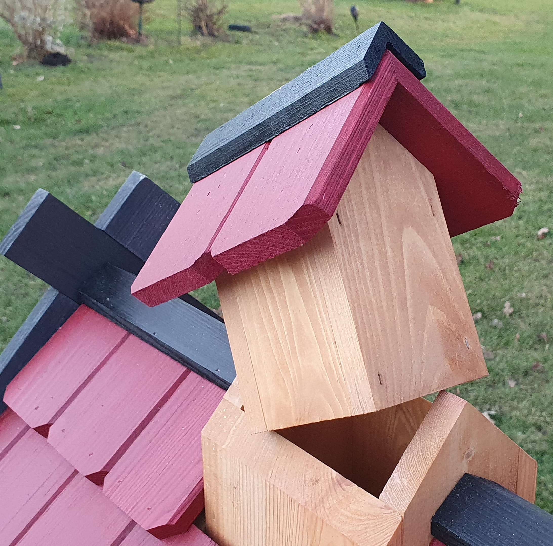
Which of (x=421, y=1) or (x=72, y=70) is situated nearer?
(x=72, y=70)

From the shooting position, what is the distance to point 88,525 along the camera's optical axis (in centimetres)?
119

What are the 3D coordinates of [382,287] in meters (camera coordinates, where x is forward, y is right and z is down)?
(0.88, 0.17, 0.02)

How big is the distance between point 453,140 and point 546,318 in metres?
3.36

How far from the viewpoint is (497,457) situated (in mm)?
1014

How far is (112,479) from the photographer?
1.18 metres

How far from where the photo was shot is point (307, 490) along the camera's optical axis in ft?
2.85

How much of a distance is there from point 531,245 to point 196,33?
32.4ft

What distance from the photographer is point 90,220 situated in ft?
16.0

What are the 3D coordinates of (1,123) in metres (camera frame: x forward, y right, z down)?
(6.86, -3.48, -1.89)

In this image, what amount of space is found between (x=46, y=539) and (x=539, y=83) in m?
9.60

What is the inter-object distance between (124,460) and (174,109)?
715 cm

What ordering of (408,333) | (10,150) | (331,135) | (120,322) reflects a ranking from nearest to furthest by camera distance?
(331,135), (408,333), (120,322), (10,150)

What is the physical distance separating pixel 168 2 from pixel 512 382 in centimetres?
1488

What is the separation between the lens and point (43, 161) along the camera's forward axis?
19.6ft

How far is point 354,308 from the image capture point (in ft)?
2.74

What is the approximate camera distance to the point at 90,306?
1.48 metres

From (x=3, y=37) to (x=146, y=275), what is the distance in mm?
12190

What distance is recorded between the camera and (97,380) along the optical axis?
1357mm

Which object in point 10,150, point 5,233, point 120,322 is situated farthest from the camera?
point 10,150

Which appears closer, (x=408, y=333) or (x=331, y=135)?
(x=331, y=135)

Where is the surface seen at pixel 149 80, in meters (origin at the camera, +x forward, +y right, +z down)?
(8.96, -2.10, -3.18)
